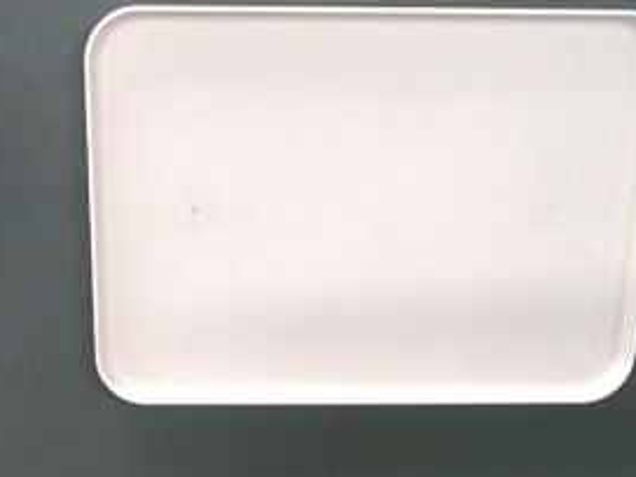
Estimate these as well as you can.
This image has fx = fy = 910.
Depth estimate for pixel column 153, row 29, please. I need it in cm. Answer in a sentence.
The camera's distance to pixel column 153, row 29 comes out to 57.1 cm.
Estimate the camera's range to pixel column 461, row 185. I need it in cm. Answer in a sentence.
From the lens, pixel column 461, row 185 is about 61.7 cm away.
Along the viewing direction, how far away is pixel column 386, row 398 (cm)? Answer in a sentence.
Along the camera's viewing axis, pixel column 386, row 398 is 63.7 cm out.
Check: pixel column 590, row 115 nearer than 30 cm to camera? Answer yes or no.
no
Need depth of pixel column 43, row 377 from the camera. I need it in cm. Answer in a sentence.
In this image, the depth of pixel column 43, row 377 is roughly 60.6 cm.
